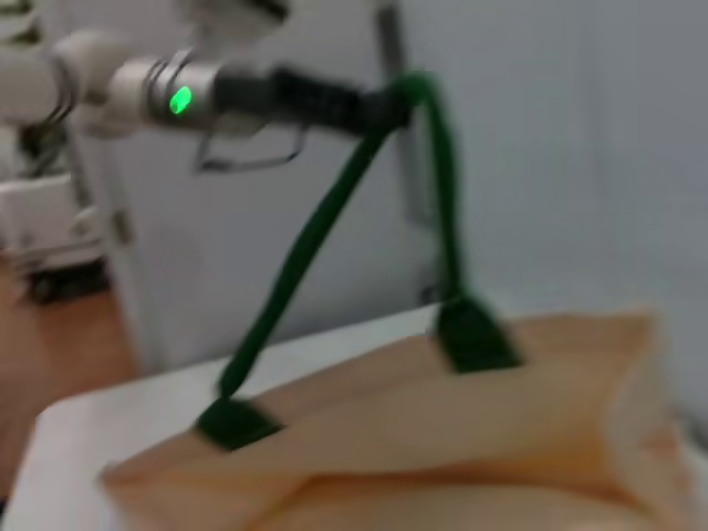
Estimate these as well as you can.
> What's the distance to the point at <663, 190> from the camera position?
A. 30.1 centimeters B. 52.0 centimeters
B
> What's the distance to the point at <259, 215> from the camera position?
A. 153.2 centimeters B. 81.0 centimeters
B
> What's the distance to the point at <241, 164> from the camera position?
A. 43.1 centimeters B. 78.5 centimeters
B
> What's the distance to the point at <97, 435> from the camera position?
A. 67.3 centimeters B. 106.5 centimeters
A
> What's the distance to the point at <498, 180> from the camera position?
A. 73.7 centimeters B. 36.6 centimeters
A
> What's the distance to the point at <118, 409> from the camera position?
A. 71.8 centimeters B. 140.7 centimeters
A
